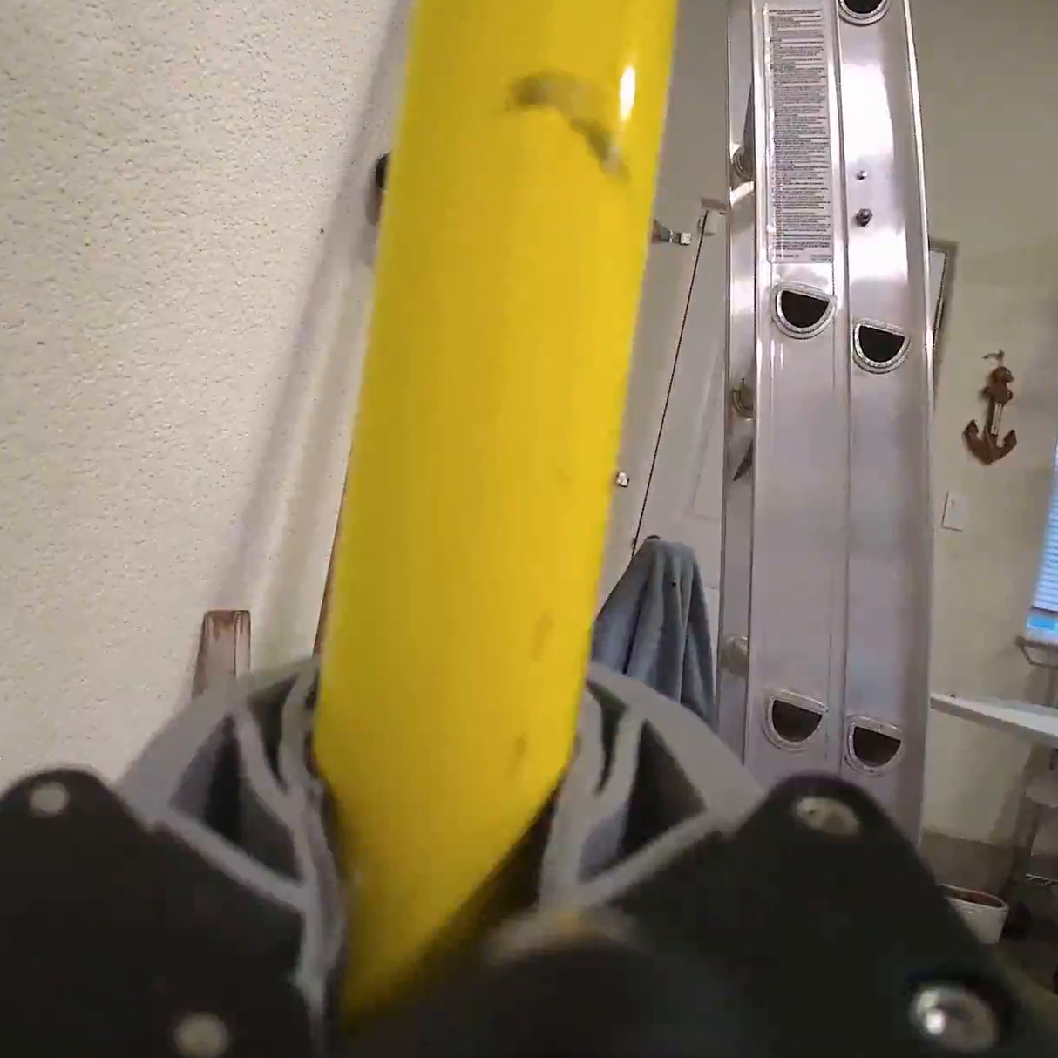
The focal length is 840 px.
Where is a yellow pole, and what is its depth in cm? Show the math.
Pixel: (511, 258)
Opposite edges: (378, 259), (637, 295)
Span in the image = √((637 − 378)² + (295 − 259)²) = 261 px
True span ≈ 2.7 cm
Distance from the camera = focal length × true span ÷ span in the image = 840 × 2.7 ÷ 261 = 8.7 cm
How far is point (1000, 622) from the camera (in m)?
2.558
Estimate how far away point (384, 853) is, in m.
0.086
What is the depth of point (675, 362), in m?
2.884
